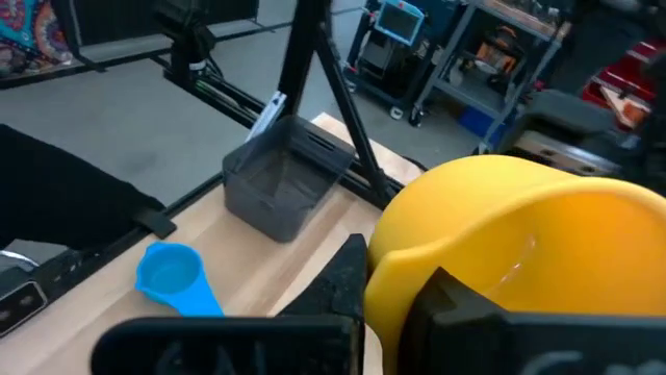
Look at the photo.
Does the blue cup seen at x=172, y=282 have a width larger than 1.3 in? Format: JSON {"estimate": true}
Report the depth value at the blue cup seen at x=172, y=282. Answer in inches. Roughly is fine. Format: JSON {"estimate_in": 16}
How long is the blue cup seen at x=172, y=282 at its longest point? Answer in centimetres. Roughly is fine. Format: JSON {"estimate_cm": 9}
